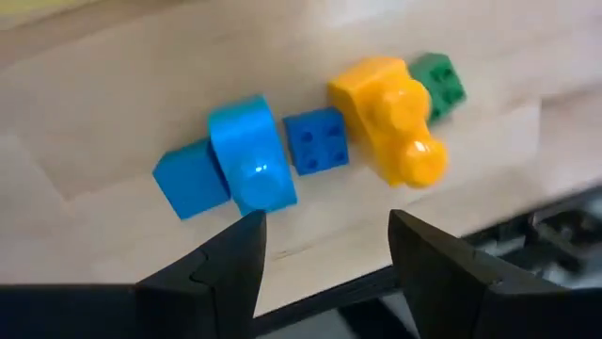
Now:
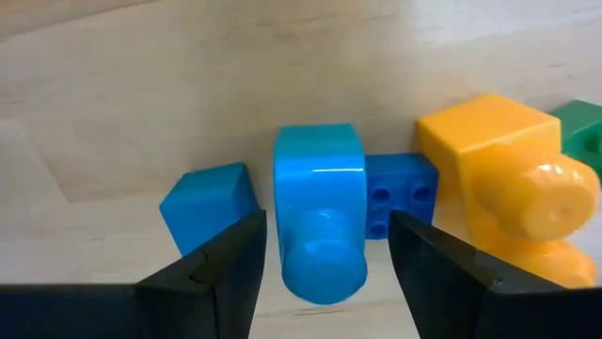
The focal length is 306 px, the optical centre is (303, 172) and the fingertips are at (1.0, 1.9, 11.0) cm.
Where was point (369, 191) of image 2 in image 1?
[291, 134]
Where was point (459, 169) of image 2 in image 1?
[355, 102]
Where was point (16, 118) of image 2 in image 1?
[11, 132]
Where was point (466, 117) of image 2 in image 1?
[357, 72]
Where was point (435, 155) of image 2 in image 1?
[341, 102]
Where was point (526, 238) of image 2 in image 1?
[397, 132]
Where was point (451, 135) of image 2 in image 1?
[346, 83]
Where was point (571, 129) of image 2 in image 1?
[423, 69]
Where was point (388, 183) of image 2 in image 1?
[311, 127]
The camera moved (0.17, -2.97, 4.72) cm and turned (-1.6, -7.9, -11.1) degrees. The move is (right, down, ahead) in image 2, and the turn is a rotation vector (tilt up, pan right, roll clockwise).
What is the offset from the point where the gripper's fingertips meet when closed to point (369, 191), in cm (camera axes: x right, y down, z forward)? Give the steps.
Match in image 1: (291, 134)
Lens distortion: small
Corrected for the turn = (291, 134) rotated by (1.6, 7.9, 11.1) degrees = (342, 128)
Parallax in y = 128 - 191 = -63 px
Pixels from centre = 128 - 172 = -44 px
Depth = (focal length * move down - pixels from centre * move ahead) / parallax = (306 * (-2.97) - (-44) * 4.72) / (-63) = (-908.82 - (-207.68)) / (-63) = -701.14 / (-63) = 11.1 cm
Right of the camera = (x - centre x) * depth / focal length = (369 - 303) * 11.1 / 306 = 2.4 cm
Down from the camera = (y - centre y) * depth / focal length = (191 - 172) * 11.1 / 306 = 0.7 cm
From the fingertips = (right, down, depth) - fingertips = (2.4, 0.7, 11.1) - (1.0, 1.9, 11.0) = (1.4, -1.2, 0.1) cm
Between the fingers? maybe
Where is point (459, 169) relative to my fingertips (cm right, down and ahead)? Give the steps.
Match in image 1: (355, 102)
Lens distortion: small
Corrected for the turn = (355, 102) rotated by (1.6, 7.9, 11.1) degrees = (414, 106)
Parallax in y = 106 - 169 = -63 px
Pixels from centre = 106 - 172 = -66 px
Depth = (focal length * move down - pixels from centre * move ahead) / parallax = (306 * (-2.97) - (-66) * 4.72) / (-63) = (-908.82 - (-311.52)) / (-63) = -597.3 / (-63) = 9.5 cm
Right of the camera = (x - centre x) * depth / focal length = (459 - 303) * 9.5 / 306 = 4.8 cm
Down from the camera = (y - centre y) * depth / focal length = (169 - 172) * 9.5 / 306 = -0.1 cm
From the fingertips = (right, down, depth) - fingertips = (4.8, -0.1, 9.5) - (1.0, 1.9, 11.0) = (3.8, -2.0, -1.5) cm
Between the fingers? no
